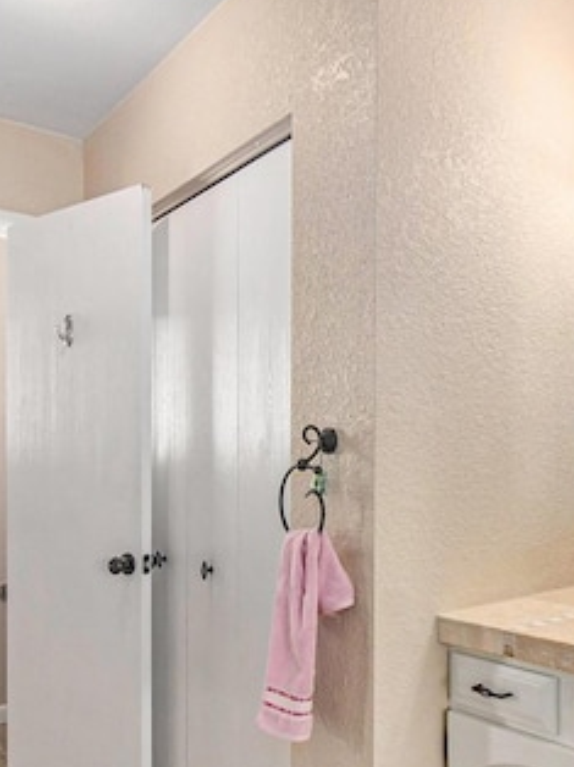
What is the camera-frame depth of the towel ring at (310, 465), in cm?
166.7
